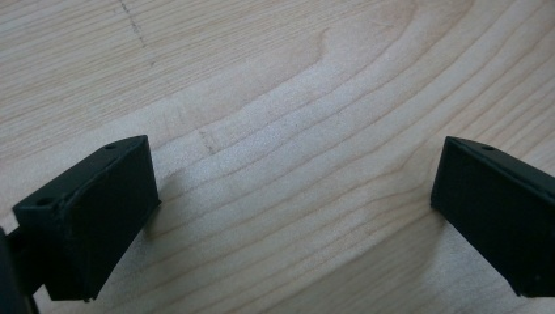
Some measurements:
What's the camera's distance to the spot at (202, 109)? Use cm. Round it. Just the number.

11

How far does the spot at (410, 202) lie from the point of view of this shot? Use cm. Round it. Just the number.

10

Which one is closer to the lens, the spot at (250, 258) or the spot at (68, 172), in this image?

spot at (68, 172)

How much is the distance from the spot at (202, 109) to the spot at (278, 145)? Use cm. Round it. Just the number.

3

